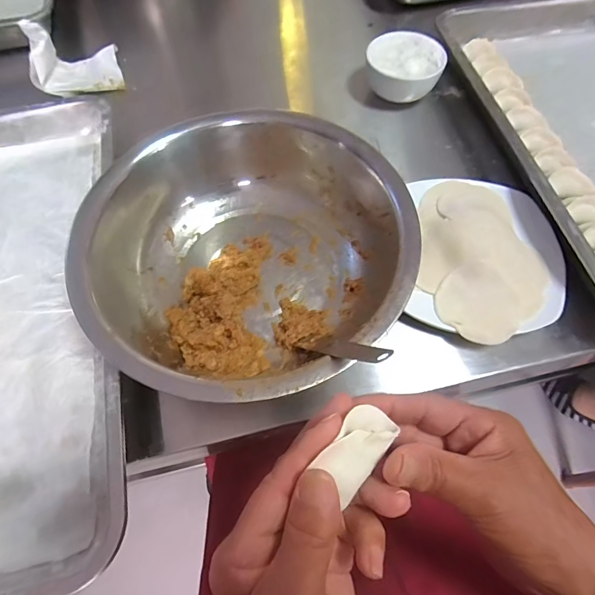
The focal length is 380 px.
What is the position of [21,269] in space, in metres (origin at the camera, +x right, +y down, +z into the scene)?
(-0.289, -0.029, 0.401)

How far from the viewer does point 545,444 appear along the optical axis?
92.5 cm

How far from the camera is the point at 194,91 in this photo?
0.823 metres

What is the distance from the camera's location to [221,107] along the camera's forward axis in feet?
2.854

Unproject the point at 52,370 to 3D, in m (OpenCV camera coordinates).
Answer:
(-0.224, 0.066, 0.350)

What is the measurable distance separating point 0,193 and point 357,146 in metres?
0.406

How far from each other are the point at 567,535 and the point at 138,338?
0.969 feet

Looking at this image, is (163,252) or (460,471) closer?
(460,471)

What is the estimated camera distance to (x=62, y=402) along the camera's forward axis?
33.7 centimetres

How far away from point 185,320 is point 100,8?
70.6 centimetres

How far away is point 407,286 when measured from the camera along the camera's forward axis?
0.293 meters

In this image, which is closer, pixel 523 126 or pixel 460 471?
pixel 460 471

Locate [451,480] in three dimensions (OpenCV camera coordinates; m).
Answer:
(0.078, 0.093, 0.195)

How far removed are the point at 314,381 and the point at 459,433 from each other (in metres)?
0.094

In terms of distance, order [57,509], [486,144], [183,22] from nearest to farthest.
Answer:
[57,509] → [486,144] → [183,22]

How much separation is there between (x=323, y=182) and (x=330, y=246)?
0.228 ft

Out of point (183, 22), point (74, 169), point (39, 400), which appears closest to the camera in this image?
point (39, 400)

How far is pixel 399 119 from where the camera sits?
20.43 inches

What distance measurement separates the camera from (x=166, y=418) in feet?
1.249

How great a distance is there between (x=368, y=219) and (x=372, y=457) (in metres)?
0.237

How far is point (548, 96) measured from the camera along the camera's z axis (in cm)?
55.4

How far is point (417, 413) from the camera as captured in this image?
0.746ft

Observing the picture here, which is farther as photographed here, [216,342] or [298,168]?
[298,168]
